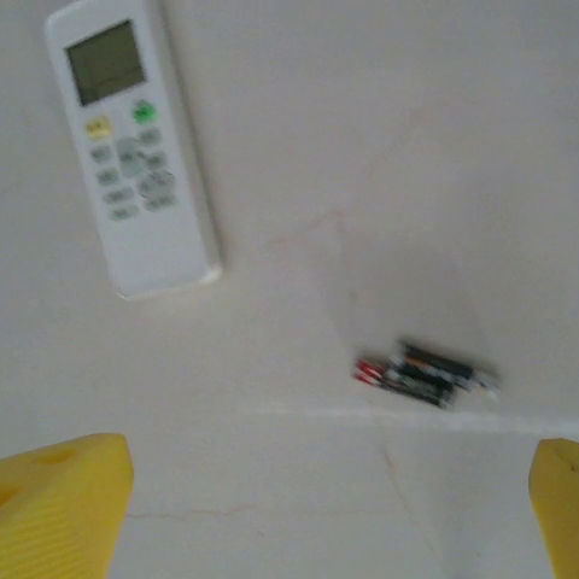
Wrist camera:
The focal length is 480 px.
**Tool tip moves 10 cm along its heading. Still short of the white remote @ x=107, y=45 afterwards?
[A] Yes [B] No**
A

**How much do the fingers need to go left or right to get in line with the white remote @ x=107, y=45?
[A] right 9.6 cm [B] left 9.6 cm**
B

